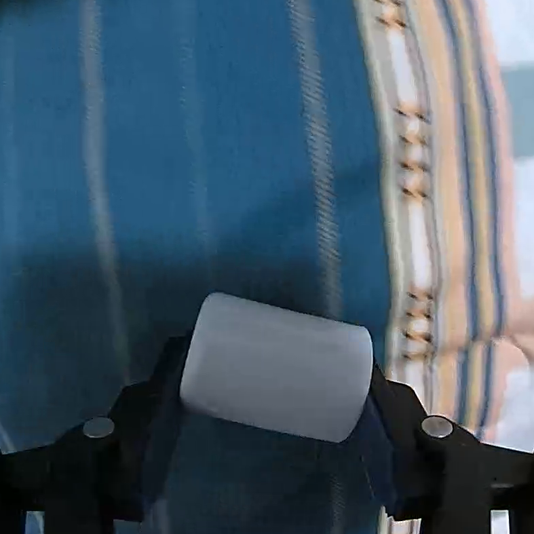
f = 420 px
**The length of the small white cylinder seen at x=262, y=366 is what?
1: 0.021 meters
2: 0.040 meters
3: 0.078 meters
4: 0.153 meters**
2

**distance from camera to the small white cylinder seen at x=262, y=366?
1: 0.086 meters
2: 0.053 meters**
1

